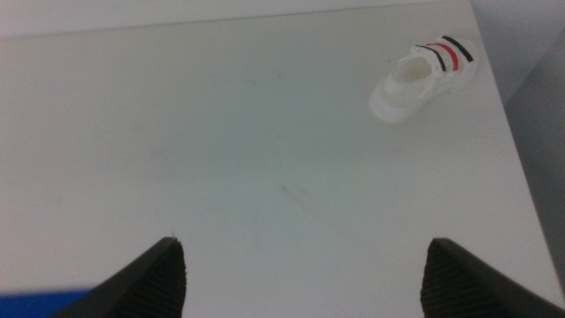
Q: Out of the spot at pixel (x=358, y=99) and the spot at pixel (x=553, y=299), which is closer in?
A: spot at pixel (x=553, y=299)
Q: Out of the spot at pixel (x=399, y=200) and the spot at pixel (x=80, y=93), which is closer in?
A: spot at pixel (x=399, y=200)
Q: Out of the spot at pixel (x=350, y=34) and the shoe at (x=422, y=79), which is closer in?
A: shoe at (x=422, y=79)
